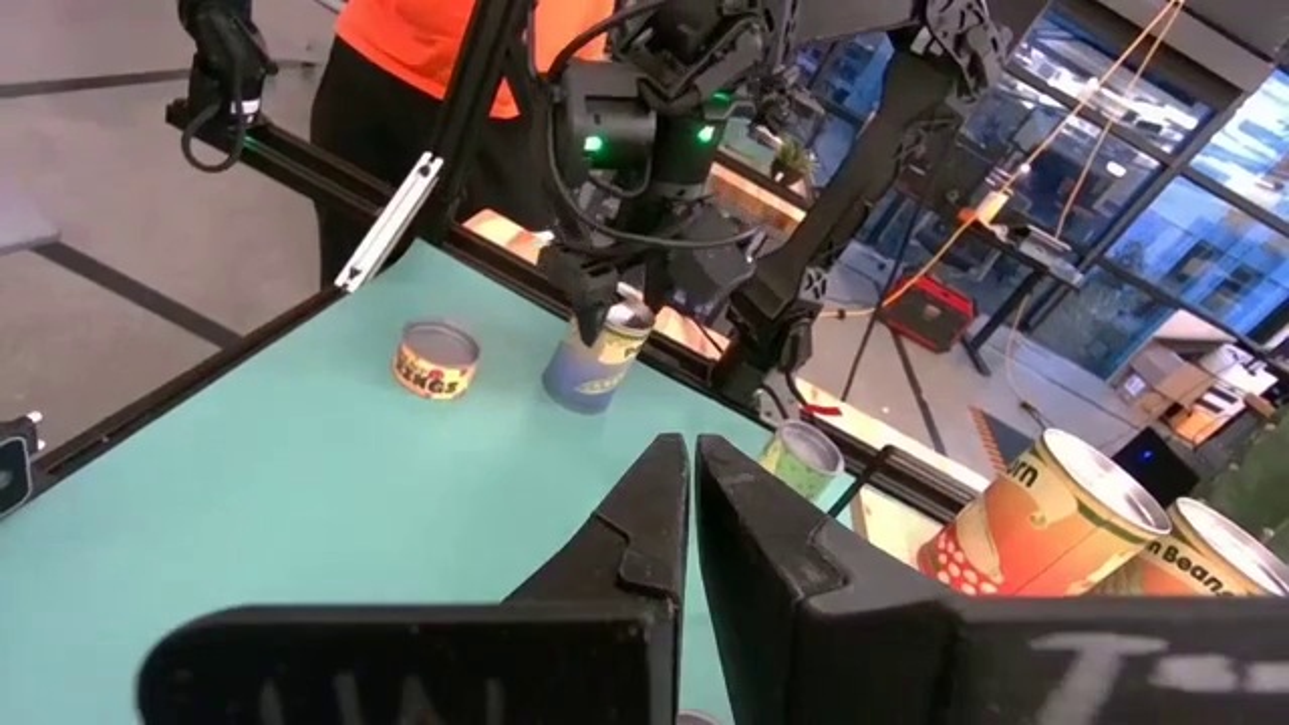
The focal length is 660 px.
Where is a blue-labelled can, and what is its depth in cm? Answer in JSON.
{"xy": [585, 375], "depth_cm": 56.5}
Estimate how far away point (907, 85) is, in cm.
54.9
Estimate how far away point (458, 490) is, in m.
0.46
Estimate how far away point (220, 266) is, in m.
1.82
